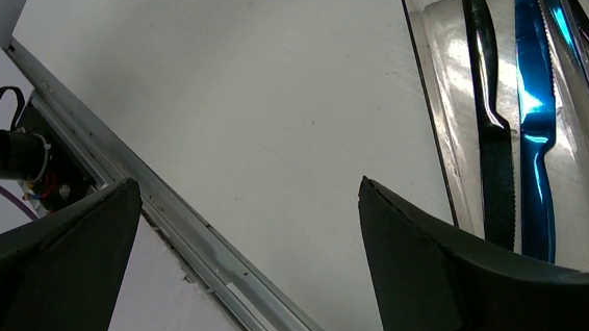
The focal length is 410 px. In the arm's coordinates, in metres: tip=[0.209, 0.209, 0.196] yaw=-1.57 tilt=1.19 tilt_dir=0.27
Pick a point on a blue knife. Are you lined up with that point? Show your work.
Blue knife: at (533, 59)
Going straight down, the gripper lands at: (392, 211)
Gap right in the picture ≈ 0.100 m
Gap up in the picture ≈ 0.094 m
Picture right, in the arm's axes = (cos(yaw), sin(yaw)) = (cos(-1.57), sin(-1.57)) = (0.001, -1.000)
Picture up, in the arm's axes = (-sin(yaw), cos(yaw)) = (1.000, 0.001)
Move = gap right × picture right + gap up × picture up = 0.100 × (0.001, -1.000) + 0.094 × (1.000, 0.001) = (0.094, -0.100) m
Goal = tip + move = (0.209, 0.209) + (0.094, -0.100) = (0.303, 0.109) m
Length of the move = √(0.094² + (-0.100)²) = 0.137 m
Lined up (within 0.02 m)? 0.137 ≥ 0.02, so no
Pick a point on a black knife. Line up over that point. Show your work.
Black knife: at (493, 130)
Going straight down, the gripper lands at: (392, 211)
Gap right in the picture ≈ 0.072 m
Gap up in the picture ≈ 0.051 m
Picture right, in the arm's axes = (cos(yaw), sin(yaw)) = (cos(-1.57), sin(-1.57)) = (0.001, -1.000)
Picture up, in the arm's axes = (-sin(yaw), cos(yaw)) = (1.000, 0.001)
Move = gap right × picture right + gap up × picture up = 0.072 × (0.001, -1.000) + 0.051 × (1.000, 0.001) = (0.051, -0.072) m
Goal = tip + move = (0.209, 0.209) + (0.051, -0.072) = (0.260, 0.137) m
Length of the move = √(0.051² + (-0.072)²) = 0.088 m
Lined up to begin with (within 0.02 m)? 0.088 ≥ 0.02, so no
